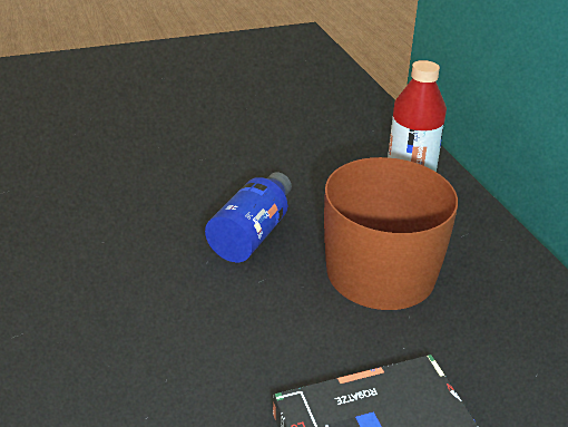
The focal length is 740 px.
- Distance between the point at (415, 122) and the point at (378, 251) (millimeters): 203
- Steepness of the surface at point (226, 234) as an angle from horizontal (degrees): 90
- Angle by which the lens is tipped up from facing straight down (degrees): 53
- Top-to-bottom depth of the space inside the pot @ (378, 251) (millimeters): 99
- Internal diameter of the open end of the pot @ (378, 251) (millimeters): 127
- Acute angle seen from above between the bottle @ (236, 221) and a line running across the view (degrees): 63
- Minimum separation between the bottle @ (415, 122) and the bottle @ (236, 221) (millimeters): 124
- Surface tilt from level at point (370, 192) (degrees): 86
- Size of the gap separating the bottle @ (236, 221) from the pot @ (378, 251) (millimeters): 60
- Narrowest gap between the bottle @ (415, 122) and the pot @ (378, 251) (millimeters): 72
